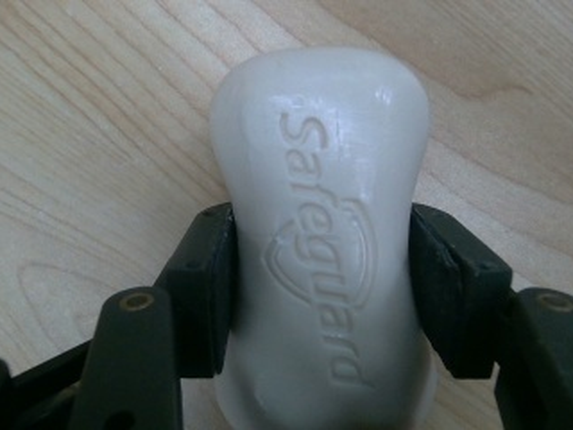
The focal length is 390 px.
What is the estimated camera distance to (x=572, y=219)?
0.354ft

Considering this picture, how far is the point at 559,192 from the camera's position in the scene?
0.108m

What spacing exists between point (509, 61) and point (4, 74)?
14.3 cm

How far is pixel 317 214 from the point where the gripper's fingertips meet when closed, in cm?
3.8

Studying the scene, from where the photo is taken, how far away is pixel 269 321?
0.079 metres

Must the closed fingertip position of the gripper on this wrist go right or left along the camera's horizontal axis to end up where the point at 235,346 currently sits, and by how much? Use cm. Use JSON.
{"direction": "left", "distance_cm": 2.1}

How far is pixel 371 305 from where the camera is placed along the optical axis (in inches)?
3.05

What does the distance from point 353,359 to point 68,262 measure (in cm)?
8.3

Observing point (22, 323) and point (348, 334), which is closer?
point (348, 334)

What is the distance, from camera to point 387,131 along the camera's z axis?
2.99 inches

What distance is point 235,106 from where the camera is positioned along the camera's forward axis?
7.7 cm

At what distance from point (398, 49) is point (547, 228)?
65 mm

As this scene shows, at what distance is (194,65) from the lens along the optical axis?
11.0cm

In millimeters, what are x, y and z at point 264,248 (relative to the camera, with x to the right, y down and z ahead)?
(-5, 7, 79)

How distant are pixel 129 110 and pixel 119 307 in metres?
0.067

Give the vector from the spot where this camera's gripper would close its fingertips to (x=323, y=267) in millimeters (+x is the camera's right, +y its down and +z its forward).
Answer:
(-2, 4, -36)

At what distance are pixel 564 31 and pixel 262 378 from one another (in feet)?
0.403

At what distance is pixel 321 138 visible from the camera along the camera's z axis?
0.243 feet

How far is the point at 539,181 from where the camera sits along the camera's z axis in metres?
0.108

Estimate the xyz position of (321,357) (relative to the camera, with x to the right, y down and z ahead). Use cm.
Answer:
(0.7, 2.8, 7.8)

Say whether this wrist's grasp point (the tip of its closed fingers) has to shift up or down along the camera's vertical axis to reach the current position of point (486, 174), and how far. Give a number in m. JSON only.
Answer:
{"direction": "up", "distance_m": 0.018}

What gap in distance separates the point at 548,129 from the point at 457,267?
65 mm

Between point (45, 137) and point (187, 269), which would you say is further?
point (45, 137)

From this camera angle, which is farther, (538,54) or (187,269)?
(538,54)

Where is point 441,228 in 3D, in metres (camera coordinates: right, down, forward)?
(0.033, 0.003, 0.082)
